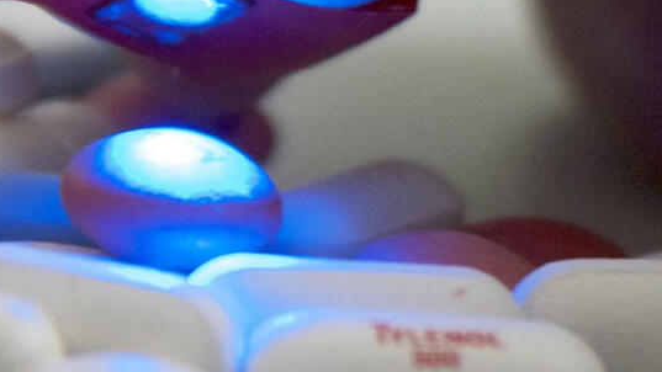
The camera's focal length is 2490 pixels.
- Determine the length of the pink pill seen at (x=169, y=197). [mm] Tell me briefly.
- Roughly 12 millimeters.
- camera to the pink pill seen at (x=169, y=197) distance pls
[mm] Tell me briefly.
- Looks like 134 millimeters.
